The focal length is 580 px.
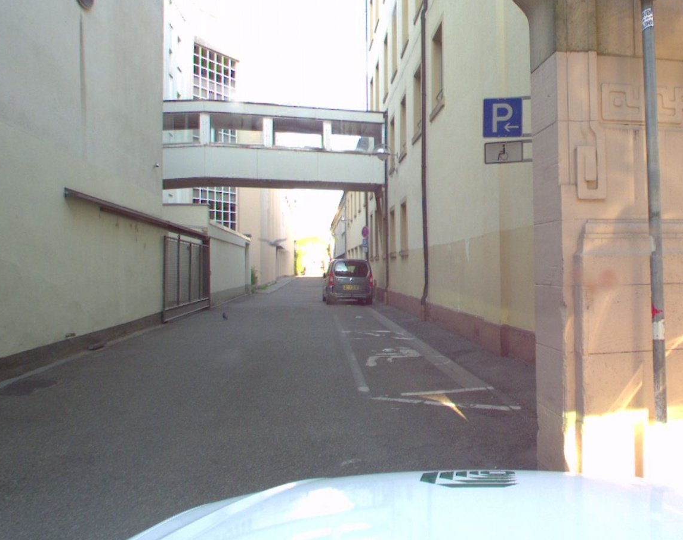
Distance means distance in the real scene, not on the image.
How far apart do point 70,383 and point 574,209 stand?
621 centimetres

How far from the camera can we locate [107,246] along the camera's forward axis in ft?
35.4

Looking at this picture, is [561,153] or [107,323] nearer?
[561,153]

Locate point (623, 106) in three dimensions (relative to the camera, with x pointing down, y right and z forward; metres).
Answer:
(-0.92, 1.60, 3.01)

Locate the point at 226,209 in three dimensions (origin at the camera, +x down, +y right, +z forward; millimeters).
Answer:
(-4174, -7528, 42472)

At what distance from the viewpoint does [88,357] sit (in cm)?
932

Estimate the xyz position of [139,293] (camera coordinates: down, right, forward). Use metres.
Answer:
(0.43, -3.85, 12.66)

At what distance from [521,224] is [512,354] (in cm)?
175

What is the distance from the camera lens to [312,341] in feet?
34.8

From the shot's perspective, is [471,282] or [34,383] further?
[471,282]

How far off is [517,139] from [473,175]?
3.72 m

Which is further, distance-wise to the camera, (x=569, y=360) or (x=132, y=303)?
(x=132, y=303)

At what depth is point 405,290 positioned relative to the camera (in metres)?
17.9

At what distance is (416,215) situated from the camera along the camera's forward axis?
15547 mm

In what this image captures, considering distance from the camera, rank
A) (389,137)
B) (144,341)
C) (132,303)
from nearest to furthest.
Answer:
(144,341) < (132,303) < (389,137)

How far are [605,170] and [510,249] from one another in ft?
15.8

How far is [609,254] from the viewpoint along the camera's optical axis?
2874 mm

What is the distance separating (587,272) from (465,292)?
7.35 metres

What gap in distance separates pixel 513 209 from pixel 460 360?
2181 mm

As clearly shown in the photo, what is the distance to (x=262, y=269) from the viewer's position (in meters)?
40.0

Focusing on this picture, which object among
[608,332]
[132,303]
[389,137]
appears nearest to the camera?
[608,332]

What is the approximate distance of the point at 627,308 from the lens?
2880mm

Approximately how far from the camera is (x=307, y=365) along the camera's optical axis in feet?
26.0
